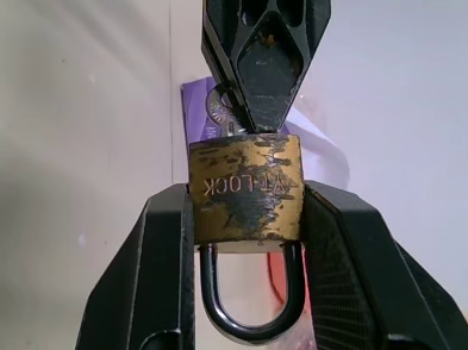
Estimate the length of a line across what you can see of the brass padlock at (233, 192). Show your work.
True span ≈ 2.2 cm
Endpoints: (191, 192), (303, 192)
Span in pixels = 303 - 191 = 112 px
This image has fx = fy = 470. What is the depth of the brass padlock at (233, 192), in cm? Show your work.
Depth = focal length * true span / span in pixels = 470 * 2.2 / 112 = 9.2 cm
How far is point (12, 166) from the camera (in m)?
0.194
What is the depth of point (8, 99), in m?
0.203
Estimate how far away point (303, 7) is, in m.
0.101
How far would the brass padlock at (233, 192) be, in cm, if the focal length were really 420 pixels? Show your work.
Depth = focal length * true span / span in pixels = 420 * 2.2 / 112 = 8.3 cm
